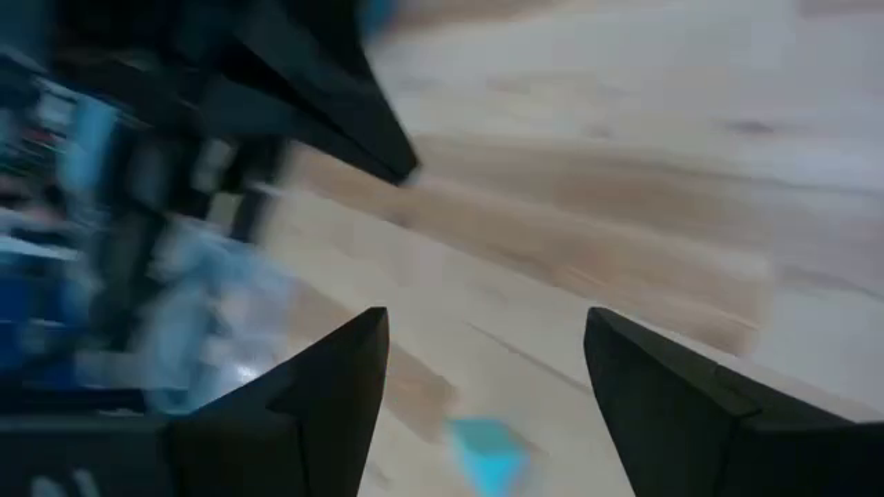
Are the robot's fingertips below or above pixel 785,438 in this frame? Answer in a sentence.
In the frame, the robot's fingertips are above pixel 785,438.

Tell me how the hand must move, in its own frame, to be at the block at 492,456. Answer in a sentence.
Expressed in the hand's own frame, the displacement to the block at 492,456 is 1.6 cm to the right, 15.4 cm down and 11.4 cm forward.

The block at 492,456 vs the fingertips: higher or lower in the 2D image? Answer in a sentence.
In the 2D image, the block at 492,456 appears lower than the fingertips.

